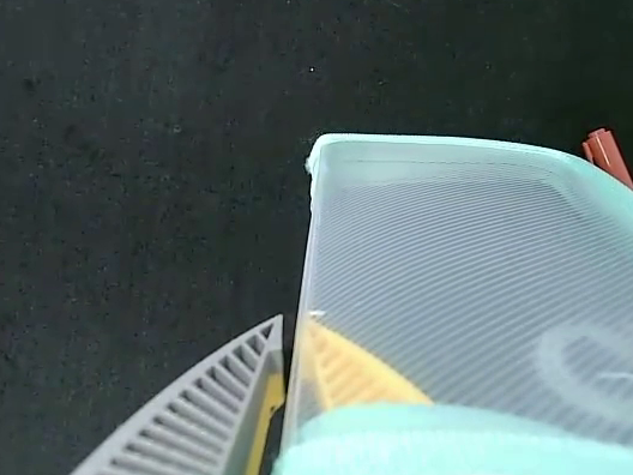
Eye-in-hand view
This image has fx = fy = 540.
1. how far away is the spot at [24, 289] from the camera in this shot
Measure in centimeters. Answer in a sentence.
Looking through the camera, the spot at [24, 289] is about 24.0 centimeters away.
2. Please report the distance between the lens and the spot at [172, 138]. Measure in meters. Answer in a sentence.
The spot at [172, 138] lies at roughly 0.236 meters from the camera.
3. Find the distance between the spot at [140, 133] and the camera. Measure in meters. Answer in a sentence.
Seen from the camera, the spot at [140, 133] lies at a depth of 0.236 meters.
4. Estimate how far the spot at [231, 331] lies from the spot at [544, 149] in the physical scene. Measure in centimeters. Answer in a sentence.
The segment joining the spot at [544, 149] and the spot at [231, 331] has a length of 15.8 centimeters.
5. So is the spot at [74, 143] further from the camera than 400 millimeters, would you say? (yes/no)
No.
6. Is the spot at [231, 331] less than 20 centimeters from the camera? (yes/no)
No.
